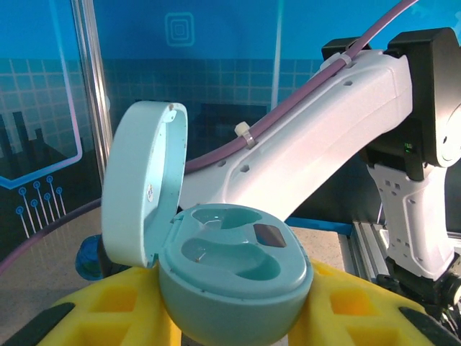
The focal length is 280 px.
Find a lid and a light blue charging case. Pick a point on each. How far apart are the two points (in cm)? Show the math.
Lid: pixel (145, 169), depth: about 6.5 cm
Light blue charging case: pixel (260, 295), depth: about 6.2 cm
Difference across the image: about 3.8 cm
Depth difference = 6.5 - 6.2 = 0.3 cm
Total distance = sqrt(difference across the image^2 + depth difference^2) = sqrt(3.8^2 + 0.3^2) = 3.8 cm
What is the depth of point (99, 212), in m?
0.79
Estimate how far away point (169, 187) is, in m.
0.10
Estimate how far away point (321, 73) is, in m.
0.20
